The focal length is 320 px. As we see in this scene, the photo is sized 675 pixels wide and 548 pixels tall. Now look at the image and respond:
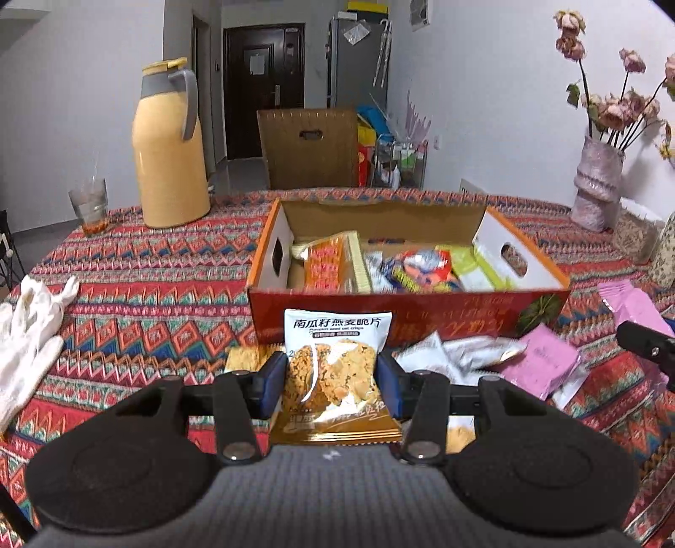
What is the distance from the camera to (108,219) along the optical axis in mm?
529

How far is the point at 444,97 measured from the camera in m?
1.586

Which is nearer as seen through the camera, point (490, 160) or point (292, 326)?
point (292, 326)

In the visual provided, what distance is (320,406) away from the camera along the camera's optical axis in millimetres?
132

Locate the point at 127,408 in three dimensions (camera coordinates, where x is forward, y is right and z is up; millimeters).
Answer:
(72, -60, -37)

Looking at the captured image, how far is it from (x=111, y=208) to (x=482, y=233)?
10.143ft

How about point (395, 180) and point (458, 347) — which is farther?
point (395, 180)

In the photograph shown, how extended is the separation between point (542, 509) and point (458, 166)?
1.804 metres

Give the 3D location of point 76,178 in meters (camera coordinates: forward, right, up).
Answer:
(2.163, -2.471, 0.993)

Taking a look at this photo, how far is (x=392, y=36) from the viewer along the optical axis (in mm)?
2227

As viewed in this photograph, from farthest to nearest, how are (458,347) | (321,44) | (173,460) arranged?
(321,44) > (458,347) > (173,460)

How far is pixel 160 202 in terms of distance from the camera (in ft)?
1.617

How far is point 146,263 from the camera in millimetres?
412

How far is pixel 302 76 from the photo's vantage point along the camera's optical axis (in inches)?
153.75

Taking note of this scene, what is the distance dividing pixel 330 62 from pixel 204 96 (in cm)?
173.3

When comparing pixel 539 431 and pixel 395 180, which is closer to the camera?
pixel 539 431

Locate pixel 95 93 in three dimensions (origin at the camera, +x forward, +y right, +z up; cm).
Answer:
(178.7, -207.6, 165.0)

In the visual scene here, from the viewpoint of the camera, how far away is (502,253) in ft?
1.308

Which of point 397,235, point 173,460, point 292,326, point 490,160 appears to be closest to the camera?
point 173,460

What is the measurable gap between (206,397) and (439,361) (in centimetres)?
17.8

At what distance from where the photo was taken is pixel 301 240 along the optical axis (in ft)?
1.525

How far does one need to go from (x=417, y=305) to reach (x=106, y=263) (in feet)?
1.515

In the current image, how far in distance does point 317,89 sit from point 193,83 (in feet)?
14.517
